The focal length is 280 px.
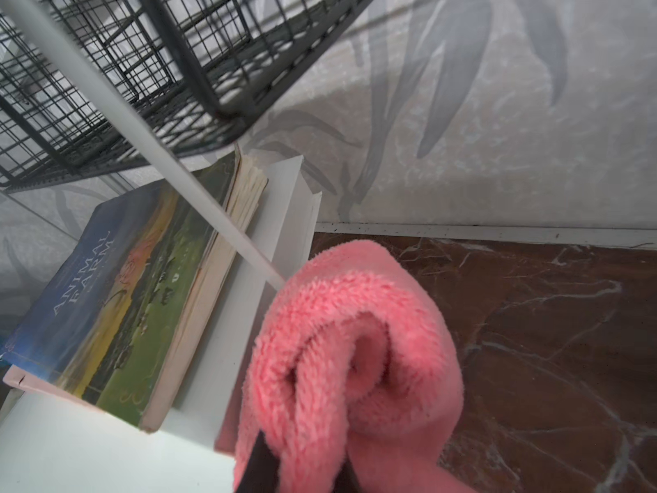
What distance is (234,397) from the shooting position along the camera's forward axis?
0.116 m

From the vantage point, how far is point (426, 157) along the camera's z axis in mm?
333

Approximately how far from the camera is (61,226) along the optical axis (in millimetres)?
585

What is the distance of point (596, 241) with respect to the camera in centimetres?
31.4

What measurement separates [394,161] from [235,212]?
0.247 m

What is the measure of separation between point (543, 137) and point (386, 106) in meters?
0.145

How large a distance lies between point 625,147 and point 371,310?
31.1 cm

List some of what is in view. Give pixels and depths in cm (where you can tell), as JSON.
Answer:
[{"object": "bunched pink cloth", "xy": [359, 350]}, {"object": "book titled Animal Farm", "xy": [124, 307], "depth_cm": 15.3}]

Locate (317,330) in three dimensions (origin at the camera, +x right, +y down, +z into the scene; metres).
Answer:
(-0.003, 0.022, 0.076)

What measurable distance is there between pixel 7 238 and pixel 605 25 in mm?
924

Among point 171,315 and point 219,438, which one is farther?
point 171,315

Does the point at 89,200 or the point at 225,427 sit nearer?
the point at 225,427

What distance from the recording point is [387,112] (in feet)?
1.011

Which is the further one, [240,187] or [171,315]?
[240,187]

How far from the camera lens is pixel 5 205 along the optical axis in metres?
0.504

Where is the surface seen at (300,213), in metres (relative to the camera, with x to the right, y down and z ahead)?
(-0.020, -0.021, 0.191)

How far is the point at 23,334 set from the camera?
7.51 inches

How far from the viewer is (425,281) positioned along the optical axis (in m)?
0.342
